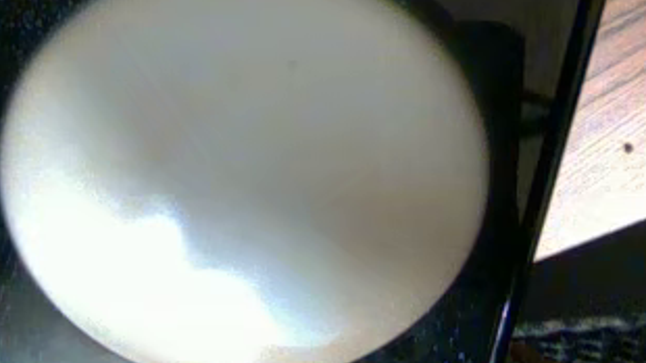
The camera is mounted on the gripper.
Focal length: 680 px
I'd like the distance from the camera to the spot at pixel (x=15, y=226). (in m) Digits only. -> 0.074
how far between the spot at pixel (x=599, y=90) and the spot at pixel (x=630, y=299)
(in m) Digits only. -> 0.075
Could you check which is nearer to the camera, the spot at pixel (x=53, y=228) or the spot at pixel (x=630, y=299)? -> spot at pixel (x=53, y=228)
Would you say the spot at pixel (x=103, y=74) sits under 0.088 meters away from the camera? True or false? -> true
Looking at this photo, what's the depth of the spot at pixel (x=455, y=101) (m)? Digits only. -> 0.075
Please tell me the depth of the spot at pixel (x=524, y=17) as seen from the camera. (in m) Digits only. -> 0.072
